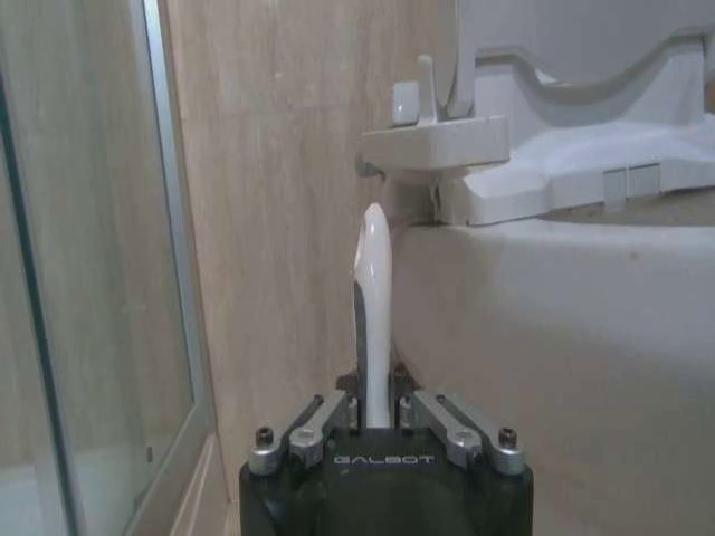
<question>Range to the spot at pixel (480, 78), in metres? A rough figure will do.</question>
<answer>About 0.44 m.</answer>
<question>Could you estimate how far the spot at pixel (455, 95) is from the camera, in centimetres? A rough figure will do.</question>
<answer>Roughly 44 cm from the viewpoint.</answer>
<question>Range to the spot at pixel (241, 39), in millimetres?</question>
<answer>Roughly 711 mm from the viewpoint.</answer>
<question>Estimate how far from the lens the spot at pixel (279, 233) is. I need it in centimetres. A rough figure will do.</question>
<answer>The depth is 75 cm.</answer>
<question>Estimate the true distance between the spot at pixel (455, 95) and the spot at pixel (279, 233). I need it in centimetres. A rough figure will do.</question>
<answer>It's about 43 cm.</answer>
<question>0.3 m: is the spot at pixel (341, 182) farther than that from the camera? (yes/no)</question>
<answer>yes</answer>
